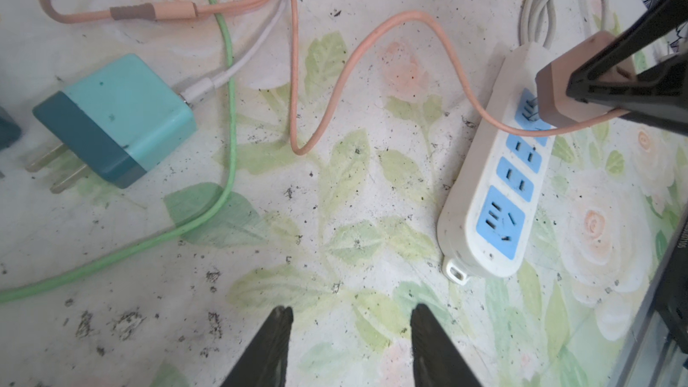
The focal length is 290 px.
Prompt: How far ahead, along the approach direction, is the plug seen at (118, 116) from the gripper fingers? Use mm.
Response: 59 mm in the pointing direction.

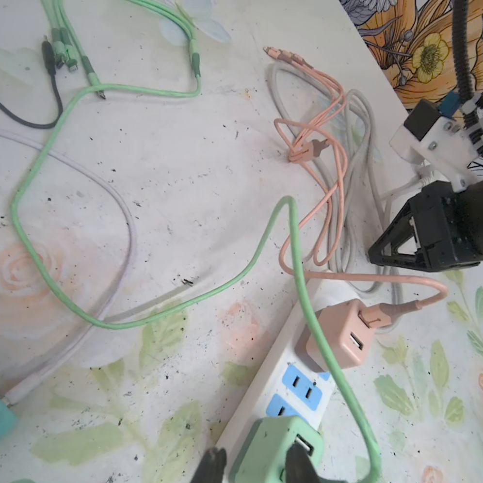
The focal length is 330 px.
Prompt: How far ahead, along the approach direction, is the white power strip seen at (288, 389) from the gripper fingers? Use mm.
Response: 112 mm in the pointing direction.

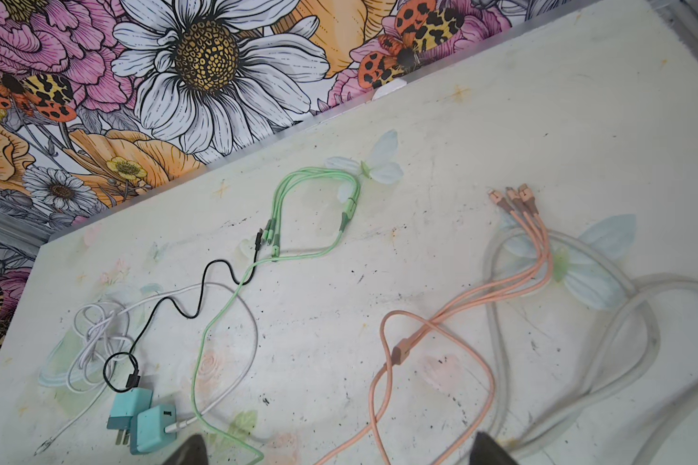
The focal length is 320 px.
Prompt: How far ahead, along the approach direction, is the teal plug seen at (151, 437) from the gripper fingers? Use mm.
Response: 185 mm in the pointing direction.

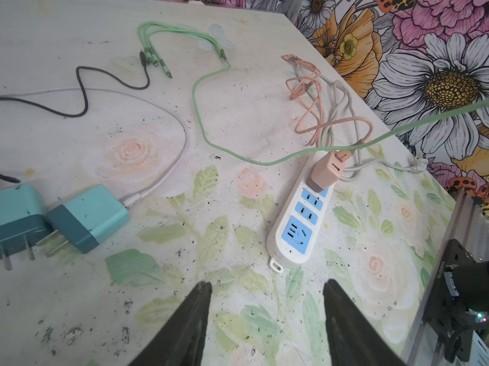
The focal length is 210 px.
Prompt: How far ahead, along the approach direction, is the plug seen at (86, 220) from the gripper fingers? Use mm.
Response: 84 mm in the pointing direction.

